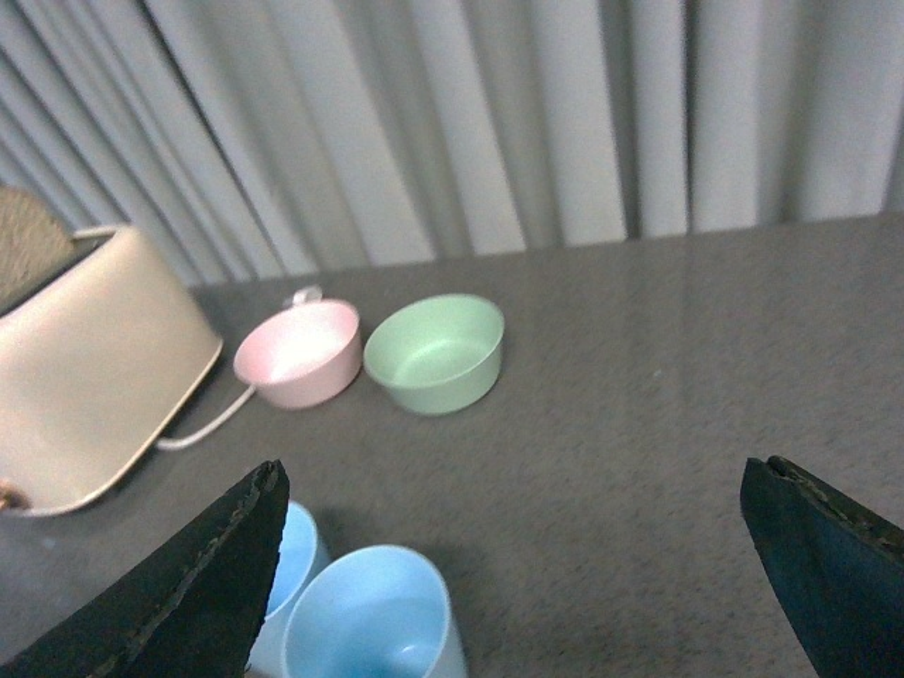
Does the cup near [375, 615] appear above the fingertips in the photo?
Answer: No.
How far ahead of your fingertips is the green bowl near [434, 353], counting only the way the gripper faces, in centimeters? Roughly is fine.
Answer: That'd be 36 cm.
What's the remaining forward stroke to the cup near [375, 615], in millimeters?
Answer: 107 mm along the approach axis.
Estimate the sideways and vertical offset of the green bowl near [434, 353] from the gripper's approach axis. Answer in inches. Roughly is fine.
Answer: Shift 1 in left and 8 in down.
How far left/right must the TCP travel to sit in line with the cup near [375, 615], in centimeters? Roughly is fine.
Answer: It's 5 cm left.
